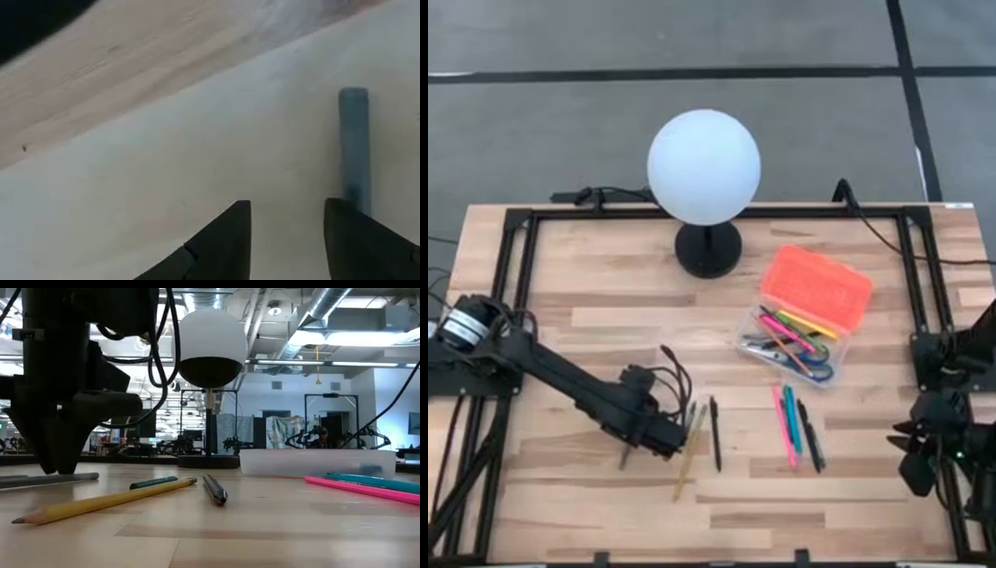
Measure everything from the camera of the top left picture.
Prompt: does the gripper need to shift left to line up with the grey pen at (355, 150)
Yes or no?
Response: no

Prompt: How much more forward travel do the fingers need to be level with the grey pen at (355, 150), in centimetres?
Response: 0.7 cm

